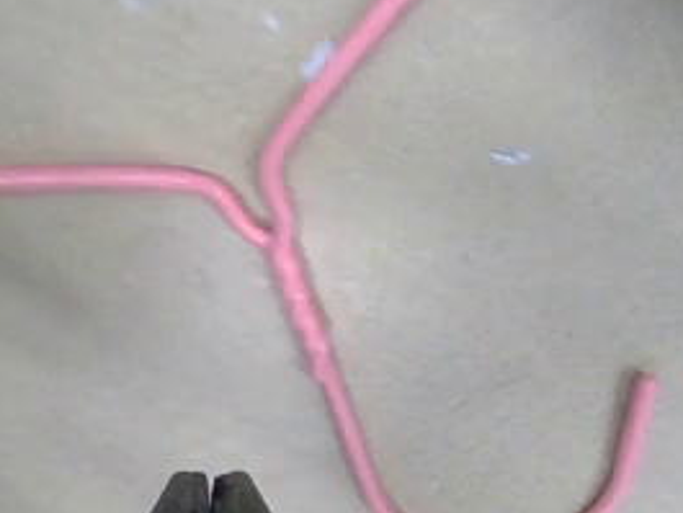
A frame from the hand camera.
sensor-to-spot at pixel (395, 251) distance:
192 millimeters
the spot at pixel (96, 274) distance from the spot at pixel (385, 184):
58 millimeters
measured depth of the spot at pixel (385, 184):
187 millimeters
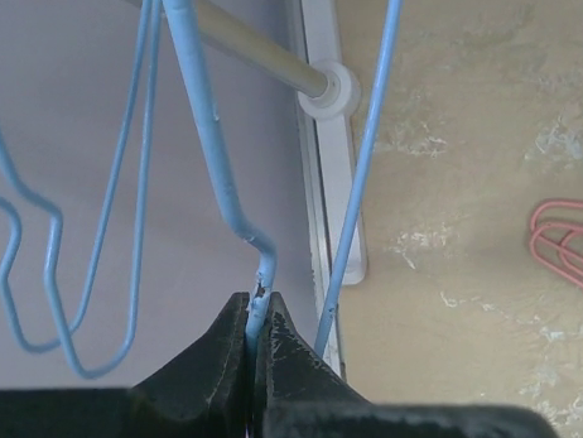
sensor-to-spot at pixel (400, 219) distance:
473 millimeters
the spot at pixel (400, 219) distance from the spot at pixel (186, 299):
222 millimeters
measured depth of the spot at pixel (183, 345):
352 millimeters
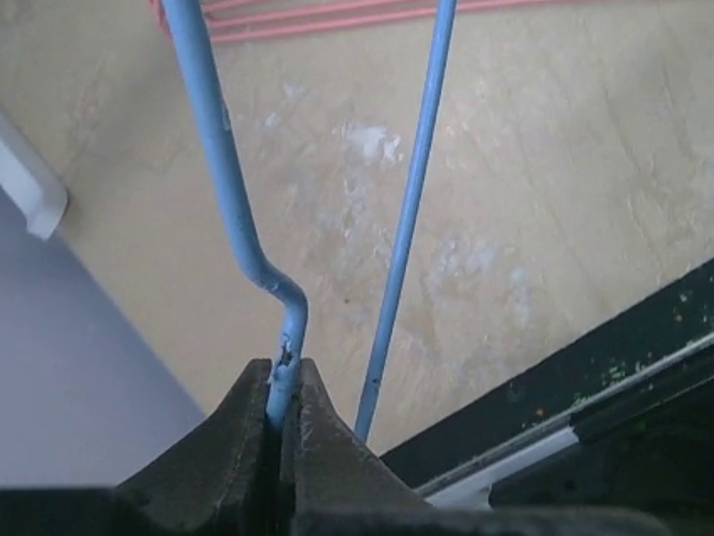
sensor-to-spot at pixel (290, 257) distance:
399 millimeters
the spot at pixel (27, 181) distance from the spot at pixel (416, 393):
297 millimeters
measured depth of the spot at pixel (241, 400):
112 millimeters
